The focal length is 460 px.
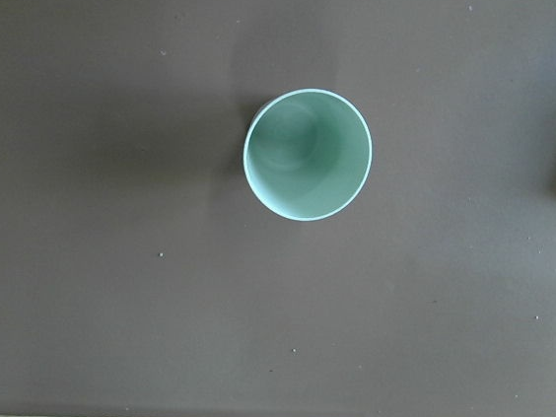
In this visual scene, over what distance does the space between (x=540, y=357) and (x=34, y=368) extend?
0.458 meters

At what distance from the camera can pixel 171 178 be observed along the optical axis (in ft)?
1.117

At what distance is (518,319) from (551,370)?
0.076 meters

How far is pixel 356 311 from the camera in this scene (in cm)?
39.6

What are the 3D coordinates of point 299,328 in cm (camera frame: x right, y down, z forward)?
(1.8, 10.4, 39.4)

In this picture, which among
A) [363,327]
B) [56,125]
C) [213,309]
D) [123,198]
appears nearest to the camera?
[56,125]

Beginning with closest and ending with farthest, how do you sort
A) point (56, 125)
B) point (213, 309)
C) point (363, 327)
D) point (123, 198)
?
point (56, 125)
point (123, 198)
point (213, 309)
point (363, 327)

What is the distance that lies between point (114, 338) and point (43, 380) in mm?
69

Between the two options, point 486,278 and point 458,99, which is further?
point 486,278

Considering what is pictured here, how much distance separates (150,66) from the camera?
1.034ft

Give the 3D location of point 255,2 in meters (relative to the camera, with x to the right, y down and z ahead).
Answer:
(-0.015, -0.142, 0.312)

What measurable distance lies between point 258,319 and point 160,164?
0.154 m

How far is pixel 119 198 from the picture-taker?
33.9 cm

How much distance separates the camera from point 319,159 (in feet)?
1.100

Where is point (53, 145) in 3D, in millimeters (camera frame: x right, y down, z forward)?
(-159, -45, 322)

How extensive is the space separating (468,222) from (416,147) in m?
0.083

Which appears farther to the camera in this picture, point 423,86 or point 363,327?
point 363,327

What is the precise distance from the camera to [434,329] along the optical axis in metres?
0.414

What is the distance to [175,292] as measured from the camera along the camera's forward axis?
14.49 inches

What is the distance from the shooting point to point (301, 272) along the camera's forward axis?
0.378 m

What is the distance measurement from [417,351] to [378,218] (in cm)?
13.8

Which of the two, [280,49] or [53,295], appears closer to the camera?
[280,49]

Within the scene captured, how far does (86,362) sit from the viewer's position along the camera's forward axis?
0.376m
